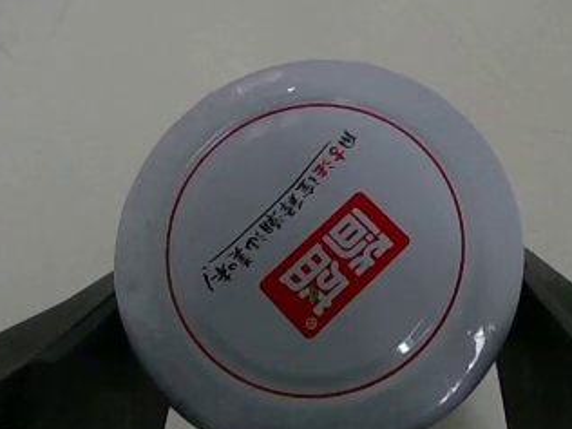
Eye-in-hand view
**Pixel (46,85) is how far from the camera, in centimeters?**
Roughly 25.4 centimeters.

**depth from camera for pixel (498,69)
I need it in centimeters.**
About 20.3 centimeters.

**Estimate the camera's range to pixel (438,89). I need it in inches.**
Estimated at 8.1 inches.

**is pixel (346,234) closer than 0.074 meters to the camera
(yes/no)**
no

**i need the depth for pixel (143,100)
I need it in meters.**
I'd estimate 0.240 meters.

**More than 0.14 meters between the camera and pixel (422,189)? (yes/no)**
no

